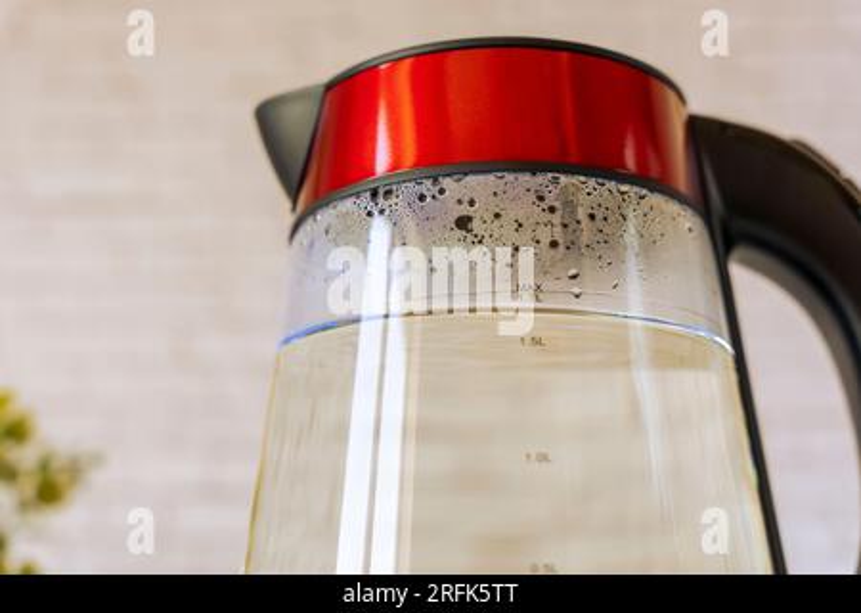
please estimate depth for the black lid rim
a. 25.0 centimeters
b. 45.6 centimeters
b
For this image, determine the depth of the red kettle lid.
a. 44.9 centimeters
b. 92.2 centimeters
a
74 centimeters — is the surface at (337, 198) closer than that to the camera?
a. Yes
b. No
a
